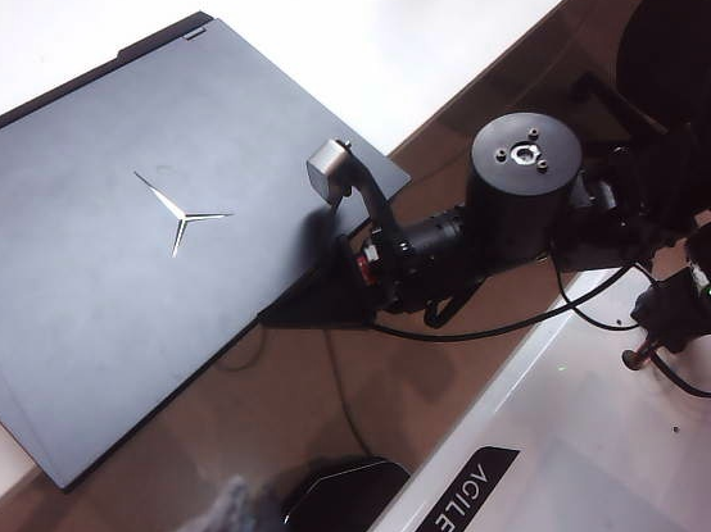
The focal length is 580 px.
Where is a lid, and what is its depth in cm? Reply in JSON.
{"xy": [58, 269], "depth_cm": 41.8}
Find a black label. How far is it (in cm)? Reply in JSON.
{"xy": [451, 519], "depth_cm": 43.6}
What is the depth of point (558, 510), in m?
0.460
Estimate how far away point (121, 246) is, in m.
0.440
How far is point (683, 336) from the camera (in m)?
0.521
